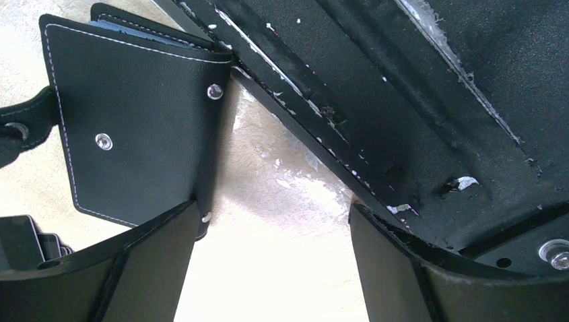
Which is closer: the point at (218, 226), the point at (137, 169)?
The point at (137, 169).
What is the distance between the camera and the point at (357, 173) (millimetres)? Roughly is fine.
137 mm.
Do you think the point at (240, 205) or the point at (325, 85) is closer to the camera?
The point at (325, 85).
What's the distance to the point at (335, 114) from the camera position (millimetres)? Roughly is fine.
128 mm.
Tell me the distance from the viewpoint to the point at (421, 80). Use millimetres. Roughly is fine.
113 mm.
